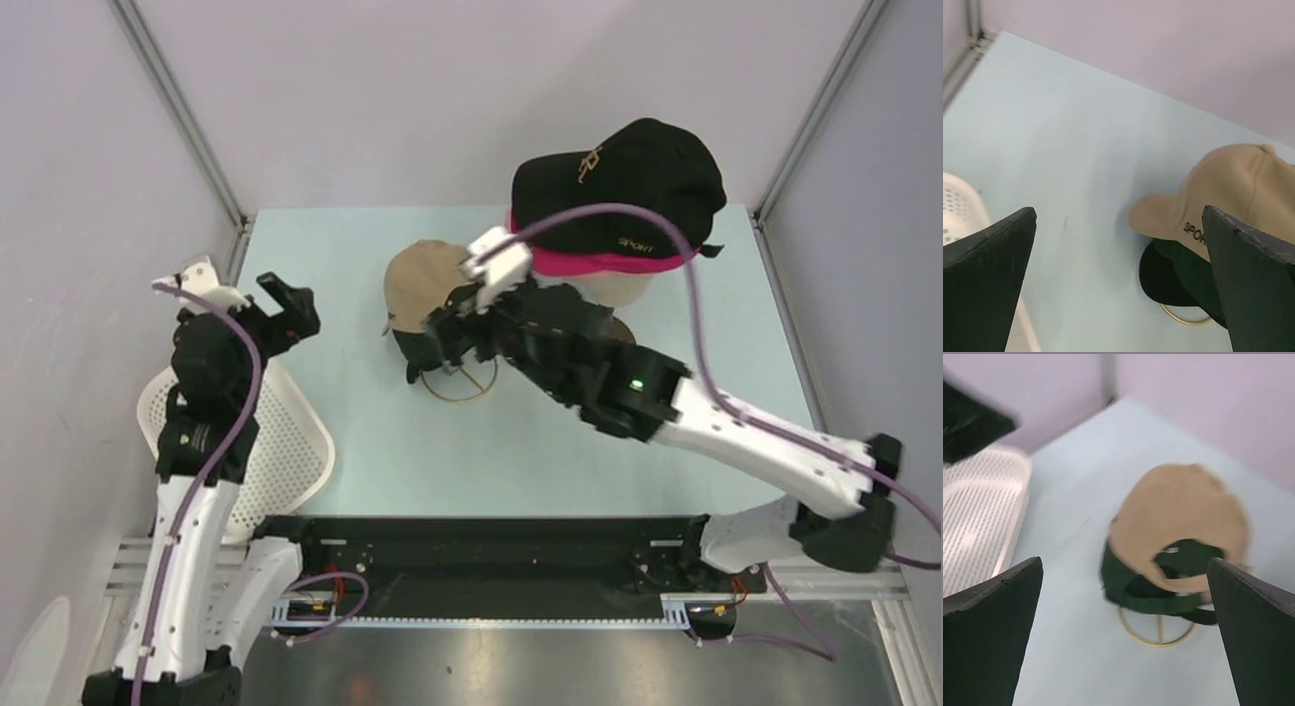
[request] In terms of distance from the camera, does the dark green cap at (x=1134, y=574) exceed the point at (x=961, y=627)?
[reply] yep
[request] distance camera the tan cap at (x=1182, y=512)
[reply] About 315 mm from the camera.
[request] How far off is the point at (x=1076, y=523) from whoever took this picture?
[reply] It's about 613 mm away.
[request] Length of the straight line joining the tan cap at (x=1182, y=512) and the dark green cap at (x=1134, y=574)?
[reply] I get 87 mm.
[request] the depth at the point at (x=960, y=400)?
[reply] It's roughly 232 mm from the lens.
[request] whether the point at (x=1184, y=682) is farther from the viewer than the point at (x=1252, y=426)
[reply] nope
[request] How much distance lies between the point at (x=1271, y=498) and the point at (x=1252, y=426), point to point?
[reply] Close to 168 mm.
